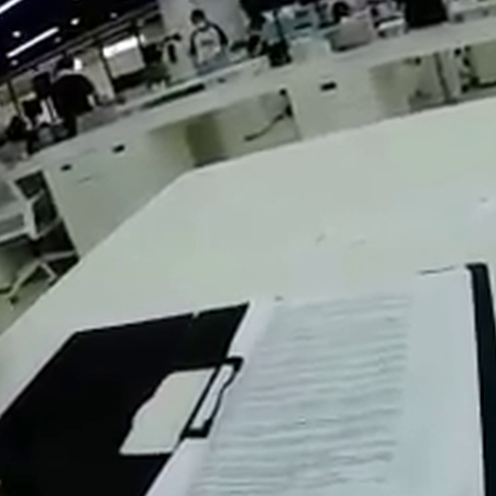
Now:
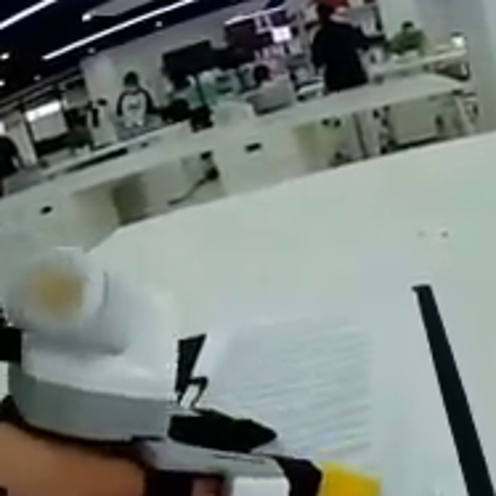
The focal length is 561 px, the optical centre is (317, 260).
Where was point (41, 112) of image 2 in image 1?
[118, 48]
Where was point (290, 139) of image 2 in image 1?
[366, 79]
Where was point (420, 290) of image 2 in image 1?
[475, 269]
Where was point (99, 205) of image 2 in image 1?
[173, 144]
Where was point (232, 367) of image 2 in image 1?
[267, 350]
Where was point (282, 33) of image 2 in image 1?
out of view
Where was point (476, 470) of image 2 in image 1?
out of view
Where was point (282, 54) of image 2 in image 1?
out of view
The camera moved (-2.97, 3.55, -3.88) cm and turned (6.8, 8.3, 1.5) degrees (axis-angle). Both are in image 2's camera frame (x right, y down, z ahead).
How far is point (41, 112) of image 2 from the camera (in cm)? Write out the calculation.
In image 1: (118, 48)
Lens distortion: too large to triangulate
Estimated depth ≈ 549.3 cm
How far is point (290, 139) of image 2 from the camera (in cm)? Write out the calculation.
In image 1: (366, 79)
Lens distortion: too large to triangulate
Estimated depth ≈ 252.8 cm
